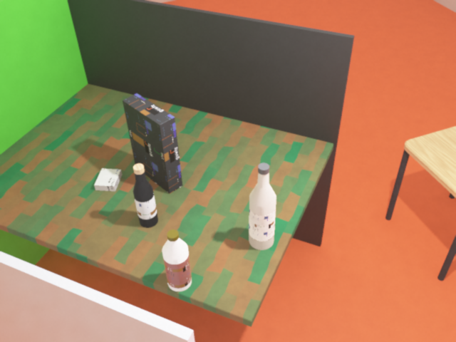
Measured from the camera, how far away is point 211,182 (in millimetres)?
1702

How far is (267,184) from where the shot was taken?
1.327 metres

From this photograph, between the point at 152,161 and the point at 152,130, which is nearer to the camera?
the point at 152,130

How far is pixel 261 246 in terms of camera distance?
1.458 m

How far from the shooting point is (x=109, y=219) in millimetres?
1579

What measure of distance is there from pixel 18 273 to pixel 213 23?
44.79 inches

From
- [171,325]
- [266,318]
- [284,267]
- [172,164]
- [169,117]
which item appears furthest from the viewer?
[284,267]

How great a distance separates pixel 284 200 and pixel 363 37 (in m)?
2.586

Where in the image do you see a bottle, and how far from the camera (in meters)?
(144,199), 1.464 meters

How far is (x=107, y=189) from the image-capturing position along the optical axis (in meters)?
1.674

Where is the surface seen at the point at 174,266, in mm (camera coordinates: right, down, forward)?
(-141, 252, 1290)

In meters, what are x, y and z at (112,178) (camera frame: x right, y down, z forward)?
(-0.402, 0.026, 1.690)

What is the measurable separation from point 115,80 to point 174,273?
3.644ft

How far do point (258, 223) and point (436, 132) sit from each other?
3.707 ft

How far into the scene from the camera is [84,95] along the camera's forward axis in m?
2.139

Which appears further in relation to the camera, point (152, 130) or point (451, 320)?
point (451, 320)

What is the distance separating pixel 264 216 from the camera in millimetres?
1372

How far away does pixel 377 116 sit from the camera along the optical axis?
117.93 inches
